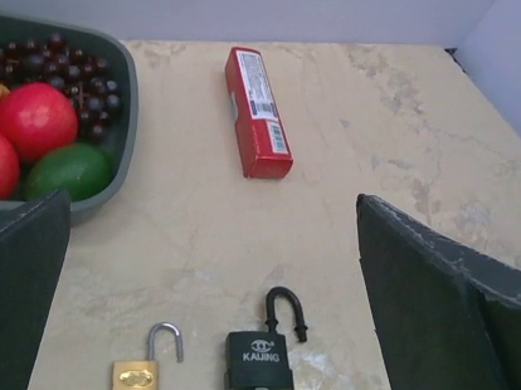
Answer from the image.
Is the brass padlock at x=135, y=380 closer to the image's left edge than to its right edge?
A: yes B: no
A

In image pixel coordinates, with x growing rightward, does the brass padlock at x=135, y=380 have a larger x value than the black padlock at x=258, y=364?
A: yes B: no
B

